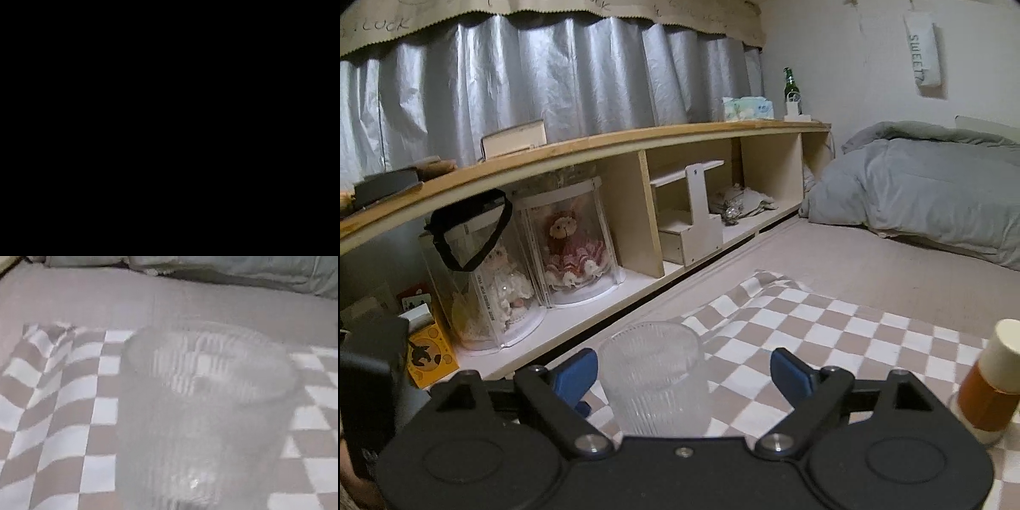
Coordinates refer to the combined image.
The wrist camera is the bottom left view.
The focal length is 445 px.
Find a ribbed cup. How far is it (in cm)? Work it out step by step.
Location: (205, 449)
Edge pixels: (116, 431), (284, 444)
Apparent size = sqrt((284 - 116)**2 + (444 - 431)**2) = 169 px
Real size ~ 6.6 cm
Depth = focal length * real size / apparent size = 445 * 6.6 / 169 = 17.4 cm
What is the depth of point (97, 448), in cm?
31.0
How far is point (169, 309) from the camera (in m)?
0.77
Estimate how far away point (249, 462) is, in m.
0.17
